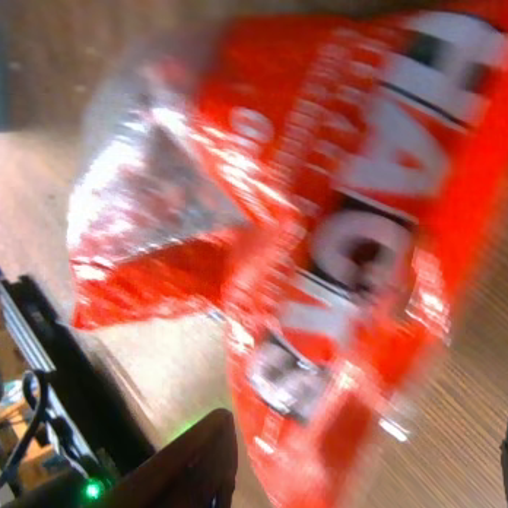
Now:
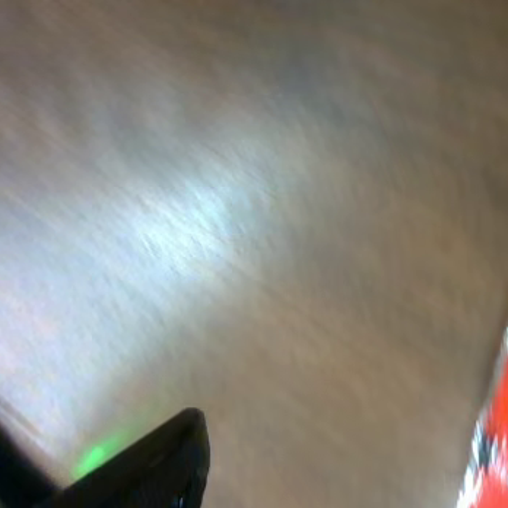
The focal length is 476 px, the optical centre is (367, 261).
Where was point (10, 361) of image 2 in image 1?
[129, 330]
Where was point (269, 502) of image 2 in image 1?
out of view
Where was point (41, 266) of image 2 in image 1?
hidden
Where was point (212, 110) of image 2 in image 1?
hidden
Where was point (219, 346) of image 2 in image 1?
hidden
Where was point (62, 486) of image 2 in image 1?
[158, 451]
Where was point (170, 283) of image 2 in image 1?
hidden
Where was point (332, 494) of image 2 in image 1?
out of view
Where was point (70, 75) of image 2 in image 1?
hidden
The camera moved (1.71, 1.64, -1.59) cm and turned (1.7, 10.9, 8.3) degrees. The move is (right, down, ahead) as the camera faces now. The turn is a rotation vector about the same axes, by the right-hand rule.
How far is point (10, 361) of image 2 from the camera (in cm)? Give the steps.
In image 1: (129, 330)
Lens distortion: small
Corrected for the turn = (129, 330) rotated by (-1.7, -10.9, -8.3) degrees = (17, 399)
Disparity in y = 399 - 361 = 38 px
Pixels from centre = 399 - 261 = 138 px
Depth = (focal length * move down - pixels from centre * move ahead) / disparity = (476 * 1.64 - 138 * (-1.59)) / 38 = (780.64 - (-219.42)) / 38 = 1000.06 / 38 = 26.3 cm
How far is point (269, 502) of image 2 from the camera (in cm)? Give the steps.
In image 1: out of view, so can't triangulate
Depth ~ 19.9 cm
